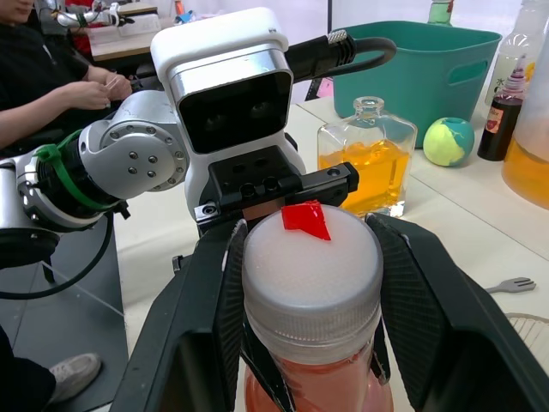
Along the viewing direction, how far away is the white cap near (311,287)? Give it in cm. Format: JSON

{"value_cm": 7.8}

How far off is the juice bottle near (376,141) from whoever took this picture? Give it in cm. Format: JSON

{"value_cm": 34.2}

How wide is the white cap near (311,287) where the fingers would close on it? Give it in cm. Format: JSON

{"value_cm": 3.4}

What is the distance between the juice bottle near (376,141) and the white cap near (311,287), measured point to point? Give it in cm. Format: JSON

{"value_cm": 29.1}

